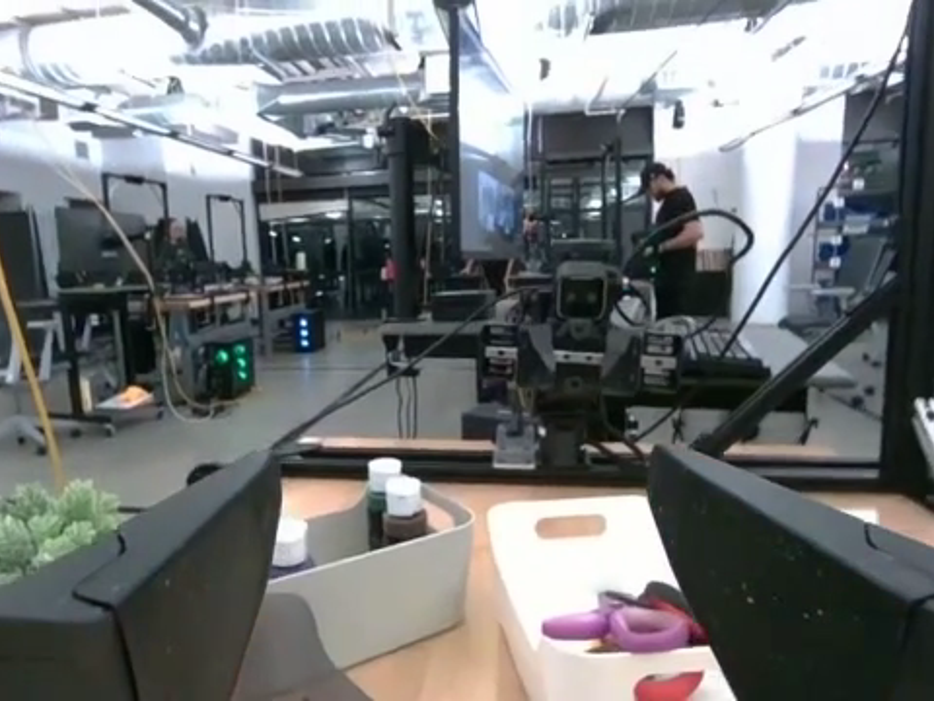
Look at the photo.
forward end effector travel left to the white cap near column 403, row 495 (inches): 12.1
Up/down to aim the fingers at the white cap near column 403, row 495 (camera frame): down
the white cap near column 403, row 495 lateral offset from the gripper axis (inches): 0.4 left
